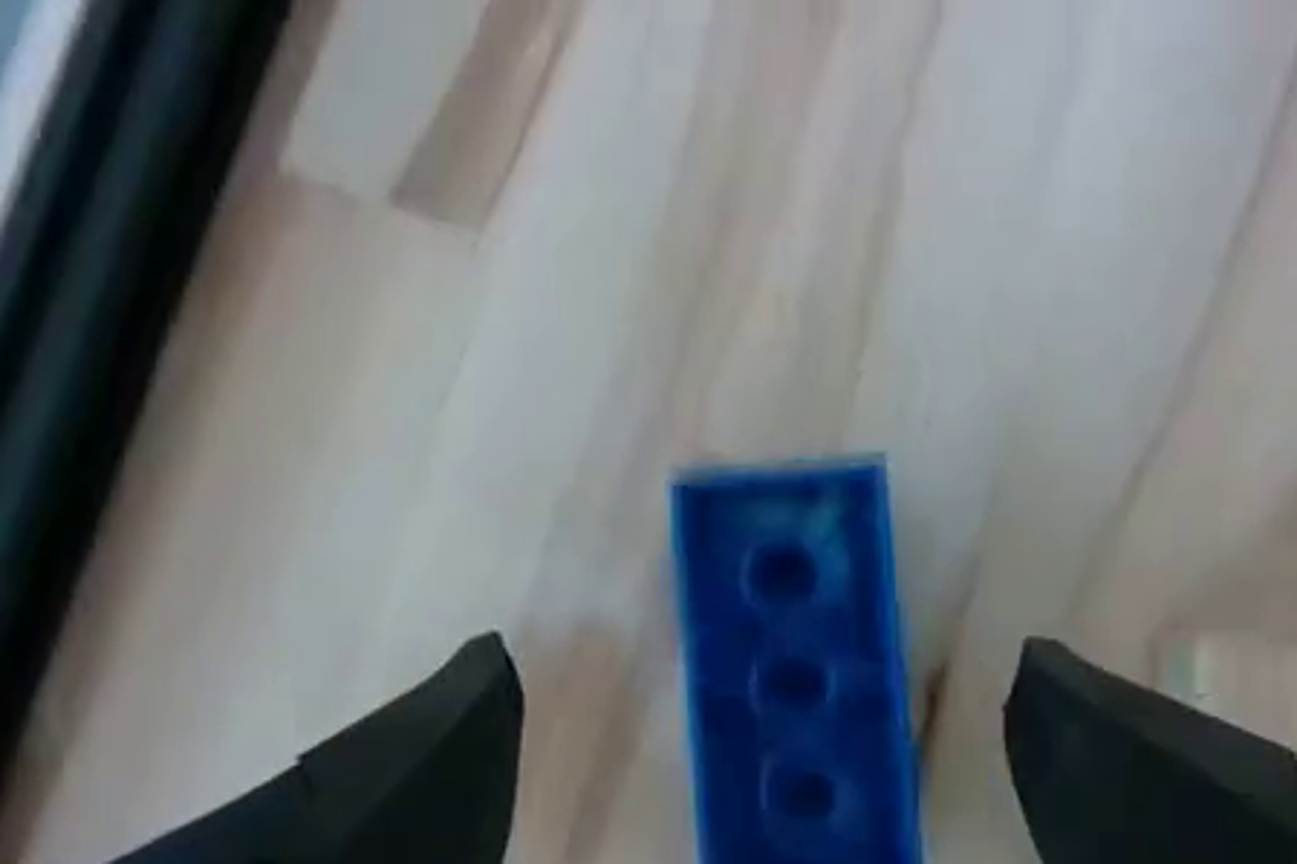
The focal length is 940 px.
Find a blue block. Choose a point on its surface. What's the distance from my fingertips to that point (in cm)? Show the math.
Where the fingertips would meet: pixel (759, 691), depth: about 11.0 cm
Blue block: pixel (790, 619), depth: about 13.3 cm
Forward = object depth - fingertip depth = 13.3 - 11.0 = 2.3 cm
Right of the fingertips: about 0.7 cm
Down from the fingertips: about -0.6 cm
Total distance = sqrt(forward^2 + right^2 + down^2) = sqrt(2.3^2 + 0.7^2 + (-0.6)^2) = 2.5 cm
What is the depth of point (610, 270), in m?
0.15
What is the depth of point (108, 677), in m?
0.15
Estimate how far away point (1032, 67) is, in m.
0.15
